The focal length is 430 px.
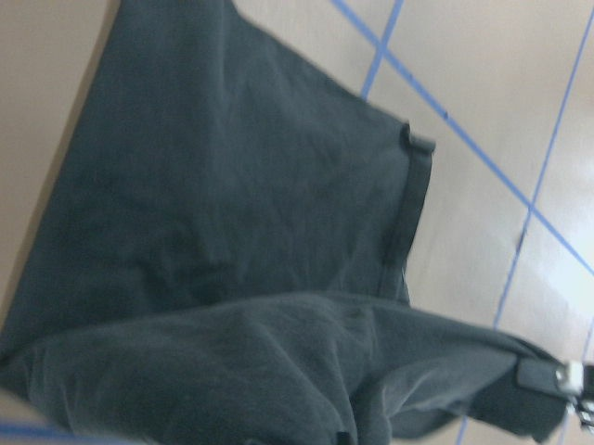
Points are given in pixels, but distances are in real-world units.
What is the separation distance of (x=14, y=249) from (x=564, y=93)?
77.7cm

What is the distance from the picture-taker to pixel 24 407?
277 millimetres

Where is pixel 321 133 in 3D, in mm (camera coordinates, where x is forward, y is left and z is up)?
(396, -22, 84)

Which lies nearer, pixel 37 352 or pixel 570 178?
pixel 37 352

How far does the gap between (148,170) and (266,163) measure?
100 mm

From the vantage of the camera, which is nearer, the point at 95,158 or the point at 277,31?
the point at 95,158

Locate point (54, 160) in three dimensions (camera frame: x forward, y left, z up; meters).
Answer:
(0.272, 0.153, 0.041)

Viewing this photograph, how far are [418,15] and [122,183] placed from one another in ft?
1.165

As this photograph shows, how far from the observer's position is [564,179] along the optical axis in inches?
28.71

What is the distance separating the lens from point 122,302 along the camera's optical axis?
0.305 metres

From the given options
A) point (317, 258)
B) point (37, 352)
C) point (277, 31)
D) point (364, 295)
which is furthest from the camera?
point (364, 295)

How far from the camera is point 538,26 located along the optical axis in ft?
2.030

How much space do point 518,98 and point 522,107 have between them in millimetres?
17

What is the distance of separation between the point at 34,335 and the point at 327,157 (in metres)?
0.269

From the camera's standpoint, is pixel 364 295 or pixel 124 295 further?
pixel 364 295

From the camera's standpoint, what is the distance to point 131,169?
0.297m

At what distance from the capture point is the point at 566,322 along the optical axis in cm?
81.1

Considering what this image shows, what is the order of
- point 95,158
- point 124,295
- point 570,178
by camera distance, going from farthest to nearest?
point 570,178, point 124,295, point 95,158

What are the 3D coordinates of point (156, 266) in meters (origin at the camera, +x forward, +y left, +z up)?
(0.316, 0.103, -0.030)

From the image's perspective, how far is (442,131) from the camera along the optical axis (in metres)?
0.509

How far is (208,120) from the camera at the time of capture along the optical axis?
0.327 metres

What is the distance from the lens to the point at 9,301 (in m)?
0.265

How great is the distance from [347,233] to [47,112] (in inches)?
10.69
